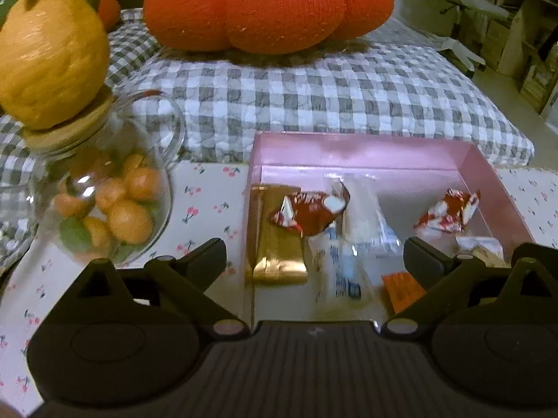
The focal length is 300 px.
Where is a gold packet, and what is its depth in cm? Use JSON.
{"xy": [276, 240], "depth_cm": 23.1}
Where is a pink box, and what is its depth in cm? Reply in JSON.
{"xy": [357, 151], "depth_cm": 30.9}
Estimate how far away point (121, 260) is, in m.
0.20
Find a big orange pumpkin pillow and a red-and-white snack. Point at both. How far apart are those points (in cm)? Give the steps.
Big orange pumpkin pillow: at (270, 6), depth ~ 26.0 cm
Red-and-white snack: at (311, 210), depth ~ 22.0 cm
Gap in the image plane ~ 19.9 cm
Depth gap = 26.0 - 22.0 = 4.0 cm
Total distance = sqrt(gap in the image plane**2 + depth gap**2) = sqrt(19.9**2 + 4.0**2) = 20.3 cm
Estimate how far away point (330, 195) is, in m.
0.22
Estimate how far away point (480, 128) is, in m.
0.35
